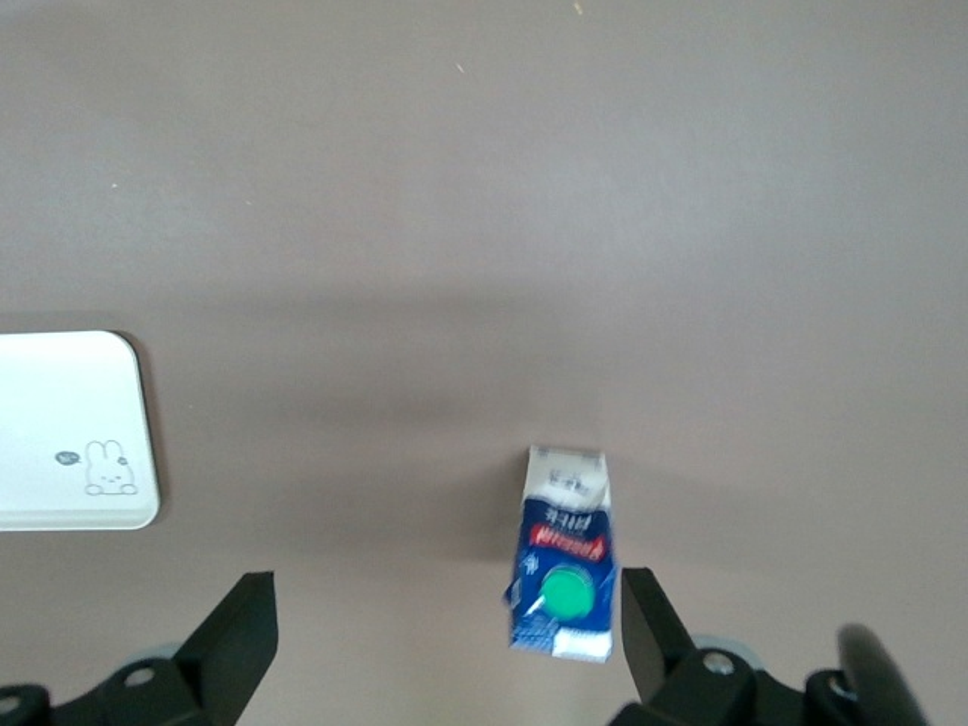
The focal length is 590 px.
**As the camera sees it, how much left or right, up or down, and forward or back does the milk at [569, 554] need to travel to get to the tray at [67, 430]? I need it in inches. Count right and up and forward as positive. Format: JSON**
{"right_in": -20.1, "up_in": 2.6, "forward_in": 8.1}

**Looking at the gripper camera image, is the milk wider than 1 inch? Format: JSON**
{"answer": true}

